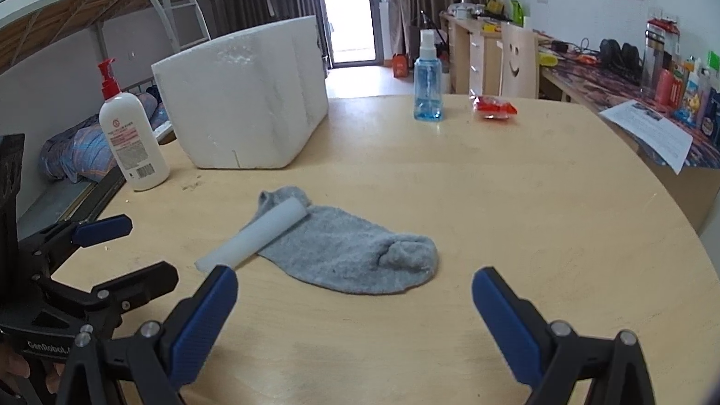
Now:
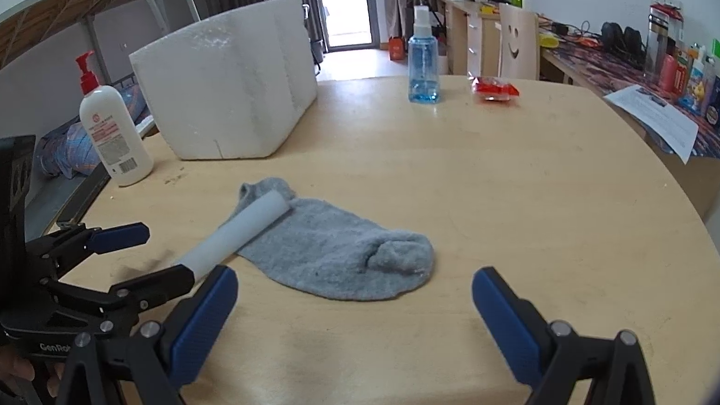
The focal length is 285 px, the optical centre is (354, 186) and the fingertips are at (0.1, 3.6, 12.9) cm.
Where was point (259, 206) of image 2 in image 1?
[278, 212]
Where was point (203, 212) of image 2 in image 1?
[222, 217]
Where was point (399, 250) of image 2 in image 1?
[408, 249]
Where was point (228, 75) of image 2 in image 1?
[250, 90]
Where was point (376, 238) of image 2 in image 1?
[387, 239]
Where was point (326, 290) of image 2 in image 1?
[343, 285]
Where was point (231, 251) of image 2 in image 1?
[252, 252]
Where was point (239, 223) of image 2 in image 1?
[259, 227]
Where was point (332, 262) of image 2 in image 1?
[347, 261]
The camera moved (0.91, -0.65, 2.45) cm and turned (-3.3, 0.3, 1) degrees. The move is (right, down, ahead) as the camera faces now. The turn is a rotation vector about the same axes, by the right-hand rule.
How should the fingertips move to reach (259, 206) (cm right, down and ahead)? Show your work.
In image 1: (278, 212)
Lens distortion: too large to triangulate
Estimated depth ~ 21.4 cm
Right of the camera ~ -7.5 cm
Down from the camera ~ 1.6 cm
From the fingertips = (right, down, depth) - fingertips = (-7.5, 1.6, 21.4) - (0.1, 3.6, 12.9) = (-7.6, -2.0, 8.5) cm
Would the fingertips close on that exact spot? no
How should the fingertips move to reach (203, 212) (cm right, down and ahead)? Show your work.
In image 1: (222, 217)
Lens distortion: too large to triangulate
Estimated depth ~ 24.7 cm
Right of the camera ~ -14.6 cm
Down from the camera ~ 2.5 cm
From the fingertips = (right, down, depth) - fingertips = (-14.6, 2.5, 24.7) - (0.1, 3.6, 12.9) = (-14.7, -1.1, 11.8) cm
Would the fingertips close on that exact spot? no
